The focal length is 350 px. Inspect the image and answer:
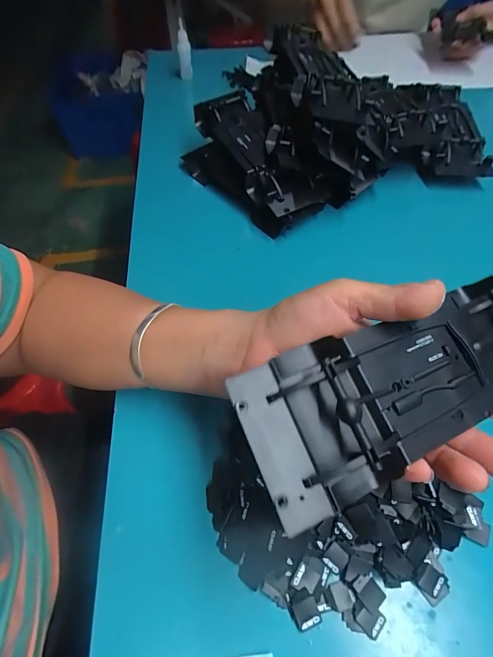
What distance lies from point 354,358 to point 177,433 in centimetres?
15.2

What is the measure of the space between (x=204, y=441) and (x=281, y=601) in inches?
4.23

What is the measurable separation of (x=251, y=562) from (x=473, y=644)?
13.2cm

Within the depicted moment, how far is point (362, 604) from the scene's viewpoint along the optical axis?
204 mm

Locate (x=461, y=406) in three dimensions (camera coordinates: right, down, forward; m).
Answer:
(0.114, 0.041, 0.184)

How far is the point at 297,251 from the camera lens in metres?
0.42

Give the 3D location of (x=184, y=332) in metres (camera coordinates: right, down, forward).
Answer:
(-0.041, 0.003, 0.229)

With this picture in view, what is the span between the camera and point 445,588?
210 millimetres

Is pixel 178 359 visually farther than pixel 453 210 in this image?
No

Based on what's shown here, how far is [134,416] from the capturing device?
10.64 inches

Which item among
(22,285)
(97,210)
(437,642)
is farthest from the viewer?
(97,210)

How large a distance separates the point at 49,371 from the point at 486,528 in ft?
1.08

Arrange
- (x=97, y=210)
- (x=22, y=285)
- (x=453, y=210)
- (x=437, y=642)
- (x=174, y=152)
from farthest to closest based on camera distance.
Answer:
1. (x=97, y=210)
2. (x=174, y=152)
3. (x=453, y=210)
4. (x=22, y=285)
5. (x=437, y=642)

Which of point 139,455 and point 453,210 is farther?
point 453,210

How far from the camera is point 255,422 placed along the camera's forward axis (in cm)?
16.2

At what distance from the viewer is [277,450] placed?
0.16 m

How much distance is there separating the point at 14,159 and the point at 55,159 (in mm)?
183

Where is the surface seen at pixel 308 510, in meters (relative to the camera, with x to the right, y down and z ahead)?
(0.027, 0.080, 0.152)

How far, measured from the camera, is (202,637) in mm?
205

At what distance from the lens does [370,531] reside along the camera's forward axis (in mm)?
211

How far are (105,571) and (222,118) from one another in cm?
43.8

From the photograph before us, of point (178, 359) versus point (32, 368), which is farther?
point (32, 368)

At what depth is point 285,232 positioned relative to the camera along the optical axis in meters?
0.38
